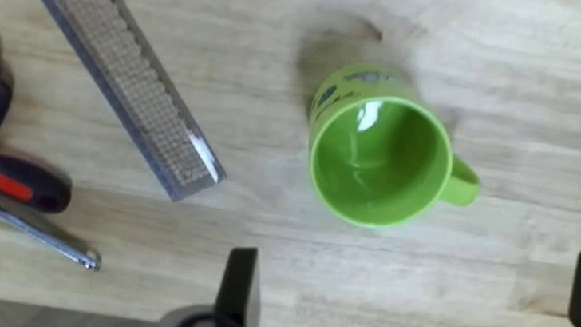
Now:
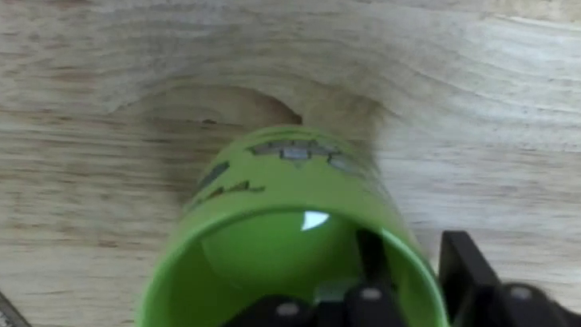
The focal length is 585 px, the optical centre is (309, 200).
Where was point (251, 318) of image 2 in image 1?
on the gripper
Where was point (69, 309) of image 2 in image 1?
[230, 134]
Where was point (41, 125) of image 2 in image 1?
[235, 22]
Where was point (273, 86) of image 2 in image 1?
[368, 13]
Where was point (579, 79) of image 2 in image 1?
[542, 28]
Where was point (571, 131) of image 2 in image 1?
[534, 58]
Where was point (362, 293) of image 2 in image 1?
on the gripper
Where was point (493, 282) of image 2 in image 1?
on the gripper
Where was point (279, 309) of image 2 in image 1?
on the gripper
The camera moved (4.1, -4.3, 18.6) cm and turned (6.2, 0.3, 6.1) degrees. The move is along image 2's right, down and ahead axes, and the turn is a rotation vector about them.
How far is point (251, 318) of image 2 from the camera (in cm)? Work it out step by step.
In image 1: it moves with the camera, so can't triangulate
Estimated depth ≈ 11.6 cm
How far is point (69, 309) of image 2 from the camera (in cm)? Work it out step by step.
In image 1: (230, 134)
Lens distortion: small
Without the rotation = (230, 134) rotated by (-6.2, -0.3, -6.1) degrees = (224, 206)
Disparity in x = 224 - 69 = 155 px
Pixels from centre = 224 - 309 = -85 px
Depth = (focal length · move right - pixels from centre · move ahead) / disparity = (585 · 4.1 - (-85) · 18.6) / 155 = (2398.5 - (-1581)) / 155 = 3979.5 / 155 = 25.7 cm
